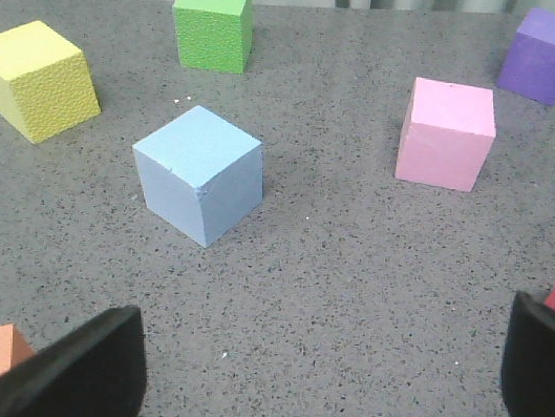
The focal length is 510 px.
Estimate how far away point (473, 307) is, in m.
0.35
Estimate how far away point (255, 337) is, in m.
0.32
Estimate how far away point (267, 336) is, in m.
0.32
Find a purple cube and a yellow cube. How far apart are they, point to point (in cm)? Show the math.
Purple cube: pixel (548, 44), depth ≈ 47.2 cm
Yellow cube: pixel (40, 83), depth ≈ 38.5 cm
Offset in the image plane ≈ 41.9 cm
Depth offset = 47.2 - 38.5 = 8.7 cm
Straight-line distance = sqrt(offset in the image plane^2 + depth offset^2) = sqrt(41.9^2 + 8.7^2) = 42.8 cm
